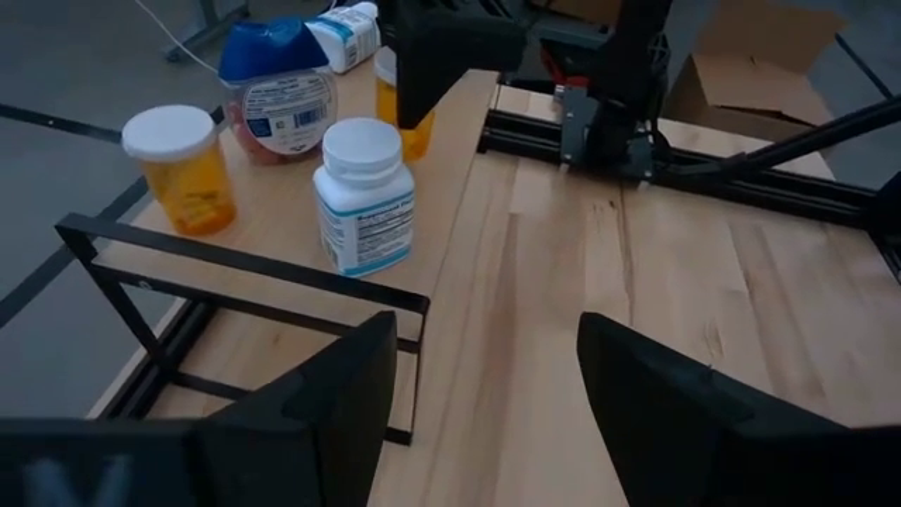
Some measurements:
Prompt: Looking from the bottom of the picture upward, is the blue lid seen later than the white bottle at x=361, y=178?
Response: yes

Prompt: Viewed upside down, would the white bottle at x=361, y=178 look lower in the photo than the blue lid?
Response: no

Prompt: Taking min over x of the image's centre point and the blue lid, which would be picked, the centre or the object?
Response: the object

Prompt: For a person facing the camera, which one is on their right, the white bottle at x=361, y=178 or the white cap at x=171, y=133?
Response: the white cap

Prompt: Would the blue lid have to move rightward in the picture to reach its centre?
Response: yes

